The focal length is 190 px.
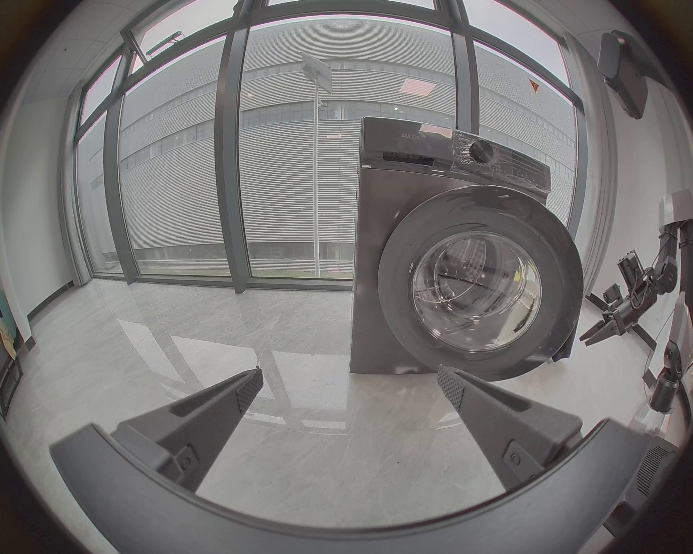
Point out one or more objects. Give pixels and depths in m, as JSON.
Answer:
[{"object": "machine", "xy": [433, 238], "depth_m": 0.442}]

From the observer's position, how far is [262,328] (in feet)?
3.06

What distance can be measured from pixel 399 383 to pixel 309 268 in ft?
3.09

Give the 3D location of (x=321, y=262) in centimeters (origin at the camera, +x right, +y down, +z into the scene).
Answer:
(-17.4, -10.4, 130.5)

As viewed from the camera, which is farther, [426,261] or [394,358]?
[394,358]

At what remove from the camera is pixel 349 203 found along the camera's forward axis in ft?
3.71

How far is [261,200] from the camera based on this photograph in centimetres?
112.3

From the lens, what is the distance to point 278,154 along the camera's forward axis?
99.9 cm

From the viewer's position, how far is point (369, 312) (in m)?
0.56

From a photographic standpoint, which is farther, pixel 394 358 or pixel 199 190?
pixel 199 190

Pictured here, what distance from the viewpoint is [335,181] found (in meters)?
1.07

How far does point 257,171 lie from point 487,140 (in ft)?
3.96

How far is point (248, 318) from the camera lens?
1001mm

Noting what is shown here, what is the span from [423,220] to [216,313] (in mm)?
1210

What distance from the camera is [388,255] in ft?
1.46

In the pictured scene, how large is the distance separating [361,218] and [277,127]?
102.0 cm

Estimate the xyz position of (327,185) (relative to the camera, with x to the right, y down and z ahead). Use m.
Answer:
(-0.111, -0.564, 1.084)
